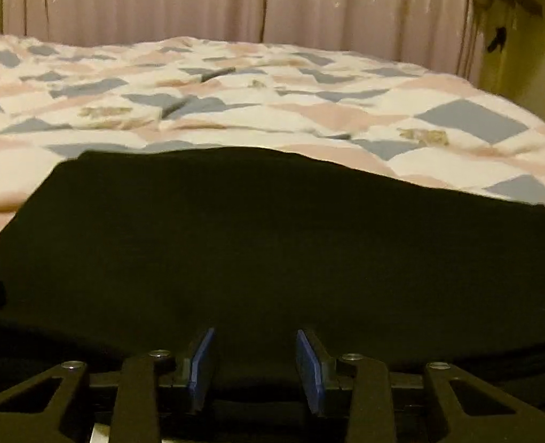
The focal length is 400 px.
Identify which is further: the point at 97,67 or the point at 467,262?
the point at 97,67

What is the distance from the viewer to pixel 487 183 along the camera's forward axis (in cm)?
39.9

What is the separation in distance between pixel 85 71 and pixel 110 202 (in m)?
0.80

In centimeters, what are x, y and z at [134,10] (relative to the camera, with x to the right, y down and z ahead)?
(-67.1, -107.0, 171.7)

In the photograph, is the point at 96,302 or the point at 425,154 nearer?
the point at 96,302

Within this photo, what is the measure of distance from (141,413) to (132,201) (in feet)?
0.62

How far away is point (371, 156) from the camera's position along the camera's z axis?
427 mm

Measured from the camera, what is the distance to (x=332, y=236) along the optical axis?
223 millimetres

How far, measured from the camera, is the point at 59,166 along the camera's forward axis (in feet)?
0.90

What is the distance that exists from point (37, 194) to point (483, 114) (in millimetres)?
664

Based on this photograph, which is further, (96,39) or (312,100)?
(96,39)

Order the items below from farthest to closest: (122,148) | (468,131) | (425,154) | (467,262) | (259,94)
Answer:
(259,94), (468,131), (425,154), (122,148), (467,262)

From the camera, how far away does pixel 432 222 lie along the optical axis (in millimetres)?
237

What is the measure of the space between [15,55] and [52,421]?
1256 millimetres

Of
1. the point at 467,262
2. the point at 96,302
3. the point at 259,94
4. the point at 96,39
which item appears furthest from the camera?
the point at 96,39

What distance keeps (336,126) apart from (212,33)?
149.8 cm

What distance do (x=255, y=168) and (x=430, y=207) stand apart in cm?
12.1

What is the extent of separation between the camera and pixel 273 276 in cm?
18.8

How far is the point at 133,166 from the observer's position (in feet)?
0.89

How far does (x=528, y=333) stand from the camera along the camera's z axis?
155mm

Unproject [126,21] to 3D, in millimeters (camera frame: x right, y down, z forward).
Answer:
(-716, -1023, 1739)

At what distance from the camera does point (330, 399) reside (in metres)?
0.09

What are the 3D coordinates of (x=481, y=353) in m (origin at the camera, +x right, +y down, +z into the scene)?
(0.089, 0.054, 0.146)
